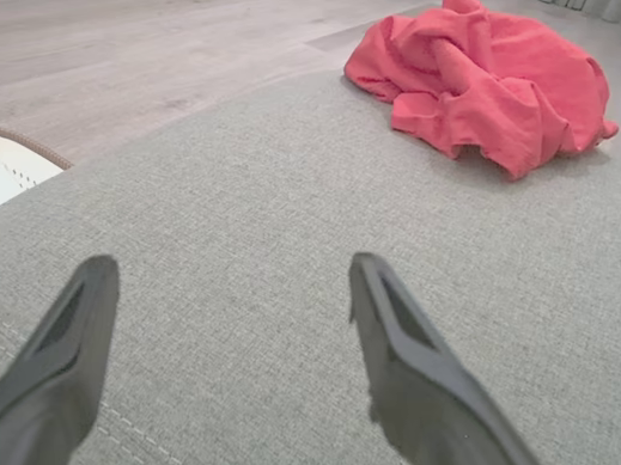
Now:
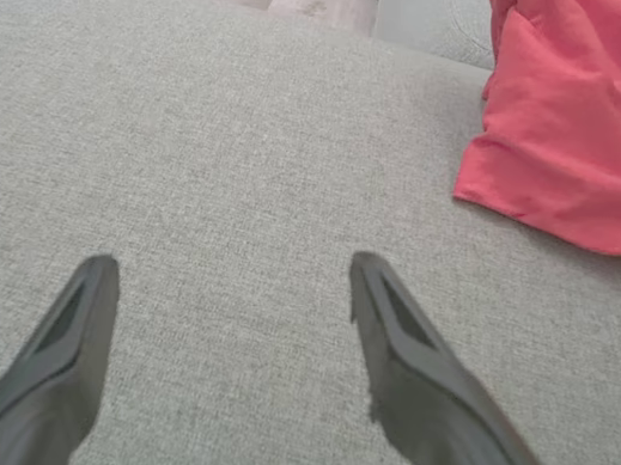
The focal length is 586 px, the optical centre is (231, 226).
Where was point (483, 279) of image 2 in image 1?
out of view
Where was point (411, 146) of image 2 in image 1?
out of view
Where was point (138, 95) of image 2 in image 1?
[522, 197]
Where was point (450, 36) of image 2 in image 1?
out of view
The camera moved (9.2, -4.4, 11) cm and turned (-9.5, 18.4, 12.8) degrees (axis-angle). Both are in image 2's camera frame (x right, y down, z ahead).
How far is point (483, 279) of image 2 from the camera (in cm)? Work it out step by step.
In image 1: out of view, so can't triangulate
Depth by eye ≈ 22.7 cm
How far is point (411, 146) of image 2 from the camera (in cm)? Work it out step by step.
In image 1: out of view, so can't triangulate
Depth by eye ≈ 29.3 cm
